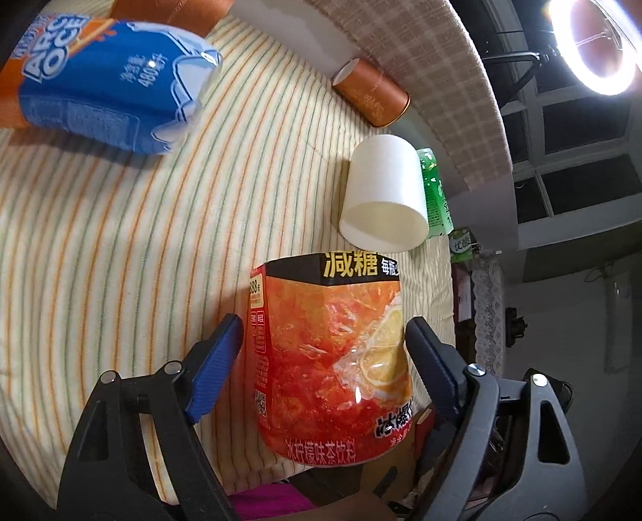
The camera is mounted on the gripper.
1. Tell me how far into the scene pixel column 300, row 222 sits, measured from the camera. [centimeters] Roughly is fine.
Approximately 18 centimeters
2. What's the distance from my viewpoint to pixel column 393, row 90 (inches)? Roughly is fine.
Approximately 10 inches
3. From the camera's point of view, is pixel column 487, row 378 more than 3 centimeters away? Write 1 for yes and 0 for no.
1
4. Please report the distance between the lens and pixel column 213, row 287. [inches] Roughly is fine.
Approximately 5 inches
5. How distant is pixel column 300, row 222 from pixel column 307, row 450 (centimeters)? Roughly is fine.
Approximately 15 centimeters
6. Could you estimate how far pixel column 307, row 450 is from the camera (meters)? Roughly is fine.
Approximately 0.07 meters
